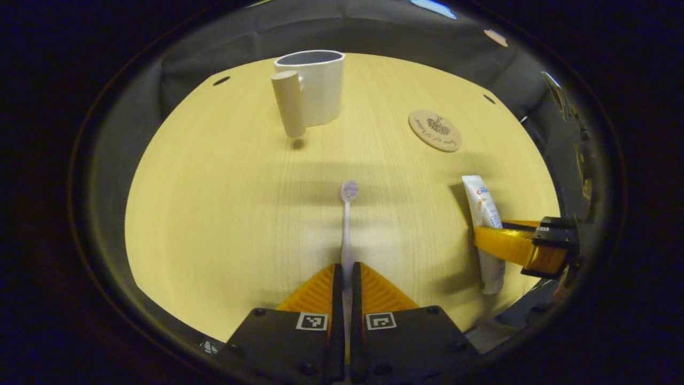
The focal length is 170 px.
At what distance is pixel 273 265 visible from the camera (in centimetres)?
15.9

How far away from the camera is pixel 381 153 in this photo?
21.8cm

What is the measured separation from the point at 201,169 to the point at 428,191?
34.4cm

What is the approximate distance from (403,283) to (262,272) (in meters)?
0.155

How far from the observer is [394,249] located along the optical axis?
0.171 meters

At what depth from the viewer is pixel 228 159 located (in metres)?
0.214

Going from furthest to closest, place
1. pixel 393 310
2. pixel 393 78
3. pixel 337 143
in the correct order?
pixel 393 78 > pixel 337 143 > pixel 393 310

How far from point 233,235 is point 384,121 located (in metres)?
0.282

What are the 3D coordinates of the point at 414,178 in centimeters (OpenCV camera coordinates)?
(9.3, -2.5, 20.6)

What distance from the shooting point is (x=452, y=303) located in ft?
0.472

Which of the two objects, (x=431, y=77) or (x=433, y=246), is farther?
(x=431, y=77)

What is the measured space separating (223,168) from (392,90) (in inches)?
14.27

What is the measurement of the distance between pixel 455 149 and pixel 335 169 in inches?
7.99

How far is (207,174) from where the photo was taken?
204 mm

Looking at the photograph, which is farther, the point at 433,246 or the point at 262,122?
the point at 262,122

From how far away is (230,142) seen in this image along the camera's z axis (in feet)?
0.740

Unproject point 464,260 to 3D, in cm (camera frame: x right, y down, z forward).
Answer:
(15.9, 9.6, 16.5)

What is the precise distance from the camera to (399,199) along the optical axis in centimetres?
19.4

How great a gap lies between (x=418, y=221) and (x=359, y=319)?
0.149 meters

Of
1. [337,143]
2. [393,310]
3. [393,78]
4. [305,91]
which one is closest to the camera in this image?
[393,310]

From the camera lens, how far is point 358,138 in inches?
8.82

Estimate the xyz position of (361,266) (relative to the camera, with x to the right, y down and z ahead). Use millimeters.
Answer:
(16, 67, 132)

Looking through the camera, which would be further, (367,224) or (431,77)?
(431,77)
